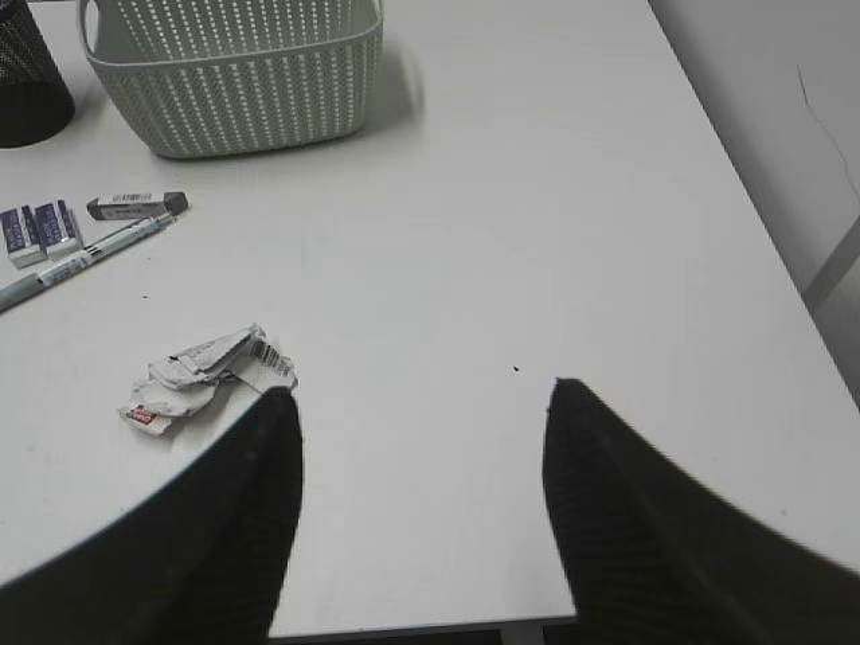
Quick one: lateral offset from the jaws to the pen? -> left 24.2 centimetres
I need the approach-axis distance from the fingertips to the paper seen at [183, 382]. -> 21.2 centimetres
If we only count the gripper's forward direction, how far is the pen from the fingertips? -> 29.0 centimetres
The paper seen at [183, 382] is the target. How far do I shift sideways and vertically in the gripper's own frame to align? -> left 12.8 centimetres, down 11.7 centimetres
